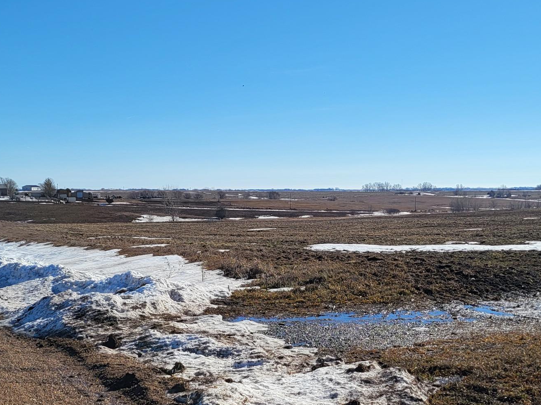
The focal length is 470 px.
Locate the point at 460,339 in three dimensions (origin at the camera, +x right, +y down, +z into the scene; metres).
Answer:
(4.71, 3.42, 11.16)

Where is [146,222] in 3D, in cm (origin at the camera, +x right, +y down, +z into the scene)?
(-1848, 321, 7025)

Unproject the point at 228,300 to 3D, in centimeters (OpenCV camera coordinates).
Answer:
(-144, 344, 1594)

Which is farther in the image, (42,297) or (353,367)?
(42,297)

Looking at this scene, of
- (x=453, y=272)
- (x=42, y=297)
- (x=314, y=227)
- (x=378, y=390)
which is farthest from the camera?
(x=314, y=227)

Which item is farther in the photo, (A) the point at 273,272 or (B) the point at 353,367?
(A) the point at 273,272

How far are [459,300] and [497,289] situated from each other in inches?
95.8

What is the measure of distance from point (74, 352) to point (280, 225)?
5216 centimetres

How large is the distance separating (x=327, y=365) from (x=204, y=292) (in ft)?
26.5

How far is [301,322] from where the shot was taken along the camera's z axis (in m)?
13.2

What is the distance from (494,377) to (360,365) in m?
2.40

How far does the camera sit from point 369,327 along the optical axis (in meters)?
12.7

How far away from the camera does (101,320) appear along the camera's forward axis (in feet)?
41.1

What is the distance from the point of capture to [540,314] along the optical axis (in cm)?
1390

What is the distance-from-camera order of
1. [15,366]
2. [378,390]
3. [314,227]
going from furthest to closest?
[314,227]
[15,366]
[378,390]

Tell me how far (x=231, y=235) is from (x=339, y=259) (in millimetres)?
23883

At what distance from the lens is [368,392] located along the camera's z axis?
7.43 m

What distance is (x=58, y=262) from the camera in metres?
26.0

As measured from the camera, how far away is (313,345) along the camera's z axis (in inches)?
432

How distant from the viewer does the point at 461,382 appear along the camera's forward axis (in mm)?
7948

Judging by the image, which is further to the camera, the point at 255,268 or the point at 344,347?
the point at 255,268

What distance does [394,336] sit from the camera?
11736 millimetres

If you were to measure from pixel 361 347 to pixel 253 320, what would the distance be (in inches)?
155
